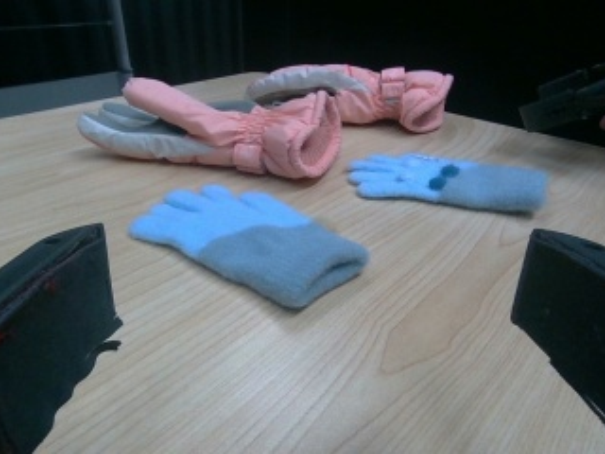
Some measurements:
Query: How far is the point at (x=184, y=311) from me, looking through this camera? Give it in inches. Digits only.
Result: 7.3
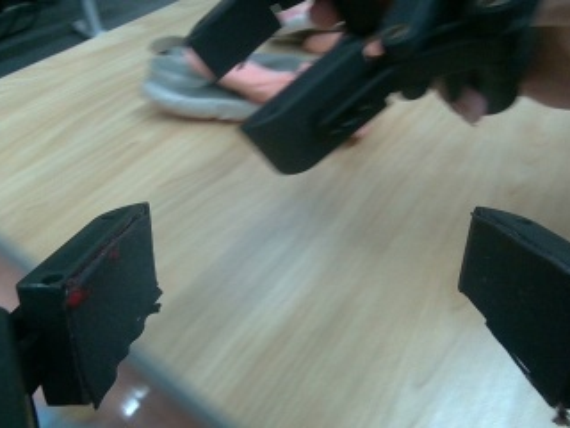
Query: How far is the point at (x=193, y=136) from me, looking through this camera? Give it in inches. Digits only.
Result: 13.6
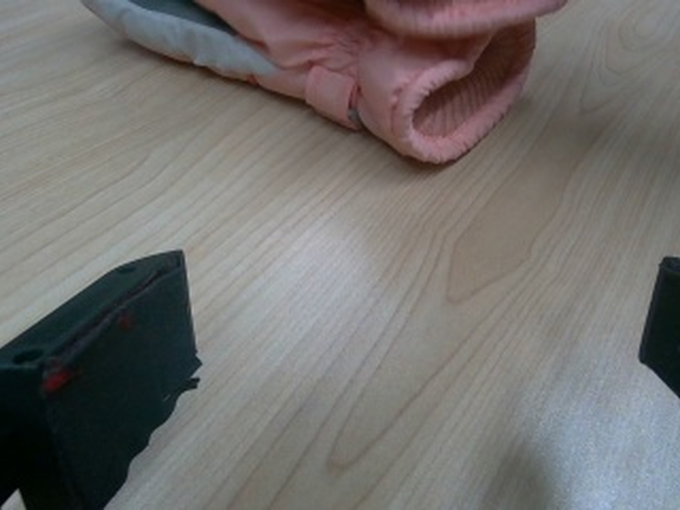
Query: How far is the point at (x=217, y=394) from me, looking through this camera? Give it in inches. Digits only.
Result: 4.8
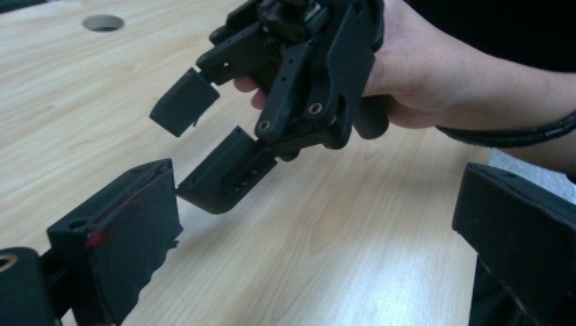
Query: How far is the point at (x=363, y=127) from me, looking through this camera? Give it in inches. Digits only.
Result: 8.3
